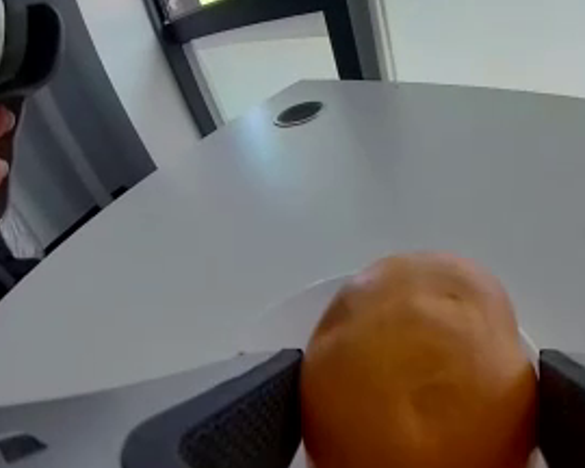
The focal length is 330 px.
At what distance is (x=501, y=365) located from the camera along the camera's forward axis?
0.07 metres

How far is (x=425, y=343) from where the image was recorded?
0.07 metres

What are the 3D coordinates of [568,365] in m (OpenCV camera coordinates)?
(0.067, 0.038, 0.063)

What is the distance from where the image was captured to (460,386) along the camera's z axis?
66 mm

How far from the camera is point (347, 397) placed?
0.253ft

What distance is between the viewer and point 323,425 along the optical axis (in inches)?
3.25

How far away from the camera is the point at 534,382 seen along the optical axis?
0.235 feet

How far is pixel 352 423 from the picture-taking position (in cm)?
7.5

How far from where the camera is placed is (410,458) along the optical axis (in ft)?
0.22

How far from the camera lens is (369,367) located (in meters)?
0.07

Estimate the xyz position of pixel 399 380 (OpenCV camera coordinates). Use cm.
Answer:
(2.2, 3.4, 7.0)

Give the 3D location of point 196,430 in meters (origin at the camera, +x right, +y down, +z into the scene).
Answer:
(-0.019, 0.036, 0.060)

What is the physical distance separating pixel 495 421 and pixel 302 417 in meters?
0.05
